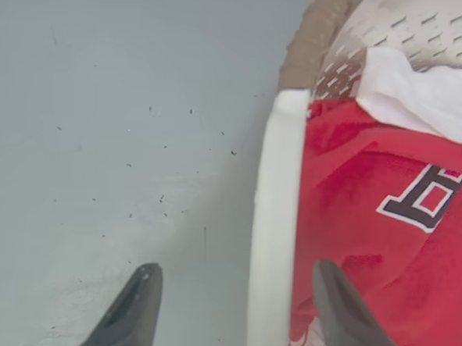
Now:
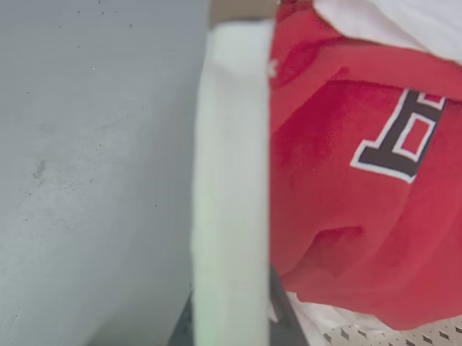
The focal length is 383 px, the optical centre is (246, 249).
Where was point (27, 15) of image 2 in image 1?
[63, 209]
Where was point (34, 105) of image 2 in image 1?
[69, 328]
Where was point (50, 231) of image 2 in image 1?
out of view
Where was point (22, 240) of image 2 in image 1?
out of view
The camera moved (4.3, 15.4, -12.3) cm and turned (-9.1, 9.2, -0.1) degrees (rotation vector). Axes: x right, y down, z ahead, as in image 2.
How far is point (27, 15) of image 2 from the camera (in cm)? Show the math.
In image 1: (63, 209)
Lens distortion: too large to triangulate
Depth by eye ≈ 34.8 cm
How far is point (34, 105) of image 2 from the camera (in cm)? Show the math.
In image 1: (69, 328)
Lens distortion: small
Corrected for the turn = (69, 328) rotated by (9.1, -9.2, 0.1) degrees = (-8, 270)
Parallax in y = 270 − 105 = 165 px
Pixels from centre = 270 − 249 = 21 px
Depth = (focal length × move down − pixels from centre × move ahead) / parallax = (383 × 15.4 − 21 × (-12.3)) / 165 = (5898.2 − (-258.3)) / 165 = 6156.5 / 165 = 37.3 cm
